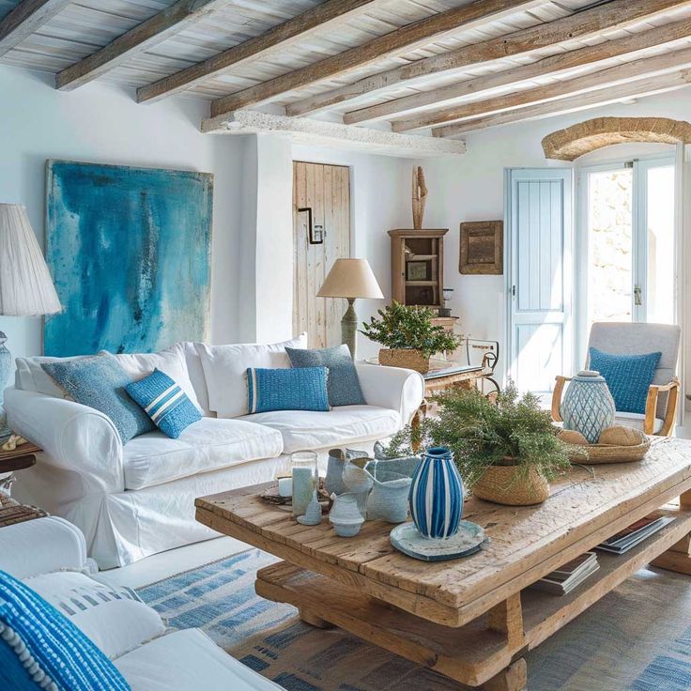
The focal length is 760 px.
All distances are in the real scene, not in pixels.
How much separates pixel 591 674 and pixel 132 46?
11.9 ft

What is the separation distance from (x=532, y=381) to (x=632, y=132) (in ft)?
7.10

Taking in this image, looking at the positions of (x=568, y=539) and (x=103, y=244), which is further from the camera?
(x=103, y=244)

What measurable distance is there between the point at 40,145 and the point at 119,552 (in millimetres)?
2936

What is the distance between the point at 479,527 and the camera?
84.7 inches

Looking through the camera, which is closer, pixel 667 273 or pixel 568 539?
pixel 568 539

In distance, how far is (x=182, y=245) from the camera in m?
5.54

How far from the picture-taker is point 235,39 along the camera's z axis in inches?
166

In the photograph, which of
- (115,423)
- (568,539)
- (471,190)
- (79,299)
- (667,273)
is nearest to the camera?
(568,539)

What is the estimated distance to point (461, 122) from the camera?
6758mm

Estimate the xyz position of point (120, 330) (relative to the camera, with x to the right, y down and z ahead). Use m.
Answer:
(-1.56, -0.11, 5.25)

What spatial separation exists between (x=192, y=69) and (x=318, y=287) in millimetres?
2649

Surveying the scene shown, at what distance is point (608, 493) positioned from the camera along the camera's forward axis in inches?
98.9

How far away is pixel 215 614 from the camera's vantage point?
2691 millimetres

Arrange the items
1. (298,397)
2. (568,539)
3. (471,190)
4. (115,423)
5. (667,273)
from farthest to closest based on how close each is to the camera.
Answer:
(471,190) → (667,273) → (298,397) → (115,423) → (568,539)

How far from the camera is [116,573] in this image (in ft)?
10.2

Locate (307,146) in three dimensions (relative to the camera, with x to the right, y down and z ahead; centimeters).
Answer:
(-33, -172, 656)

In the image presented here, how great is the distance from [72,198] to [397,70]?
2.28 meters

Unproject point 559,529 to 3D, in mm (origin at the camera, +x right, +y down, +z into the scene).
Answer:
(617, 530, 2186)

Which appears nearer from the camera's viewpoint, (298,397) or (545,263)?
(298,397)

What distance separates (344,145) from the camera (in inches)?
254

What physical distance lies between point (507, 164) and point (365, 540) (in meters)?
5.34

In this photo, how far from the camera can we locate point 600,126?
19.6 ft
